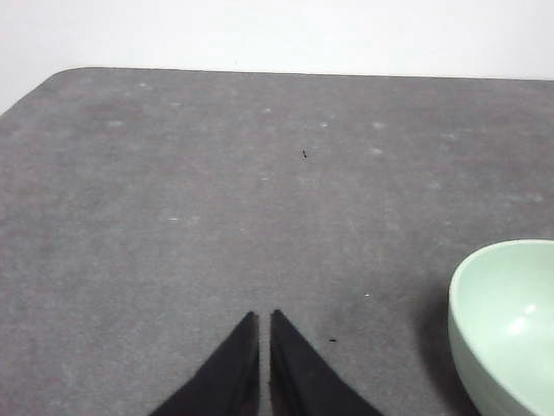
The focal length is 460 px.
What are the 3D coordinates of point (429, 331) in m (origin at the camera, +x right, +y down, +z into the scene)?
(0.092, 0.074, 0.283)

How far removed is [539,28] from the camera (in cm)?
68.8

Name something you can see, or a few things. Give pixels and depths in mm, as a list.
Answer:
- green bowl (528, 341): 280 mm

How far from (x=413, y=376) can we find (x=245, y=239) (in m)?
0.15

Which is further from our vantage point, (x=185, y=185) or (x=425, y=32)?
(x=425, y=32)

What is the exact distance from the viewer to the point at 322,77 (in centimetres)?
69.6

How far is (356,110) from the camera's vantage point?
59.0 centimetres

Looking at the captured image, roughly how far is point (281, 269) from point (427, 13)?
1.687 ft

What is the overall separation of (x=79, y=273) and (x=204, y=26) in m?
0.47

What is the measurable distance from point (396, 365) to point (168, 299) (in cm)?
14.2

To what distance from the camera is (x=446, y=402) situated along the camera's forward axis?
24.1 centimetres

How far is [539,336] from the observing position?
0.928ft

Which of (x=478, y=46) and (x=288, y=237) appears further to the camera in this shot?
(x=478, y=46)

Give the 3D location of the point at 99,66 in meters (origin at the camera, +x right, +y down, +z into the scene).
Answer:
(-0.264, -0.210, 0.689)

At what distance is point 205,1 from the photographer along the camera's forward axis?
64.7 centimetres

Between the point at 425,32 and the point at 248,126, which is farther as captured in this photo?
the point at 425,32

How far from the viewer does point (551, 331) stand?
28.5 centimetres

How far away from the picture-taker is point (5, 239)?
0.34 m
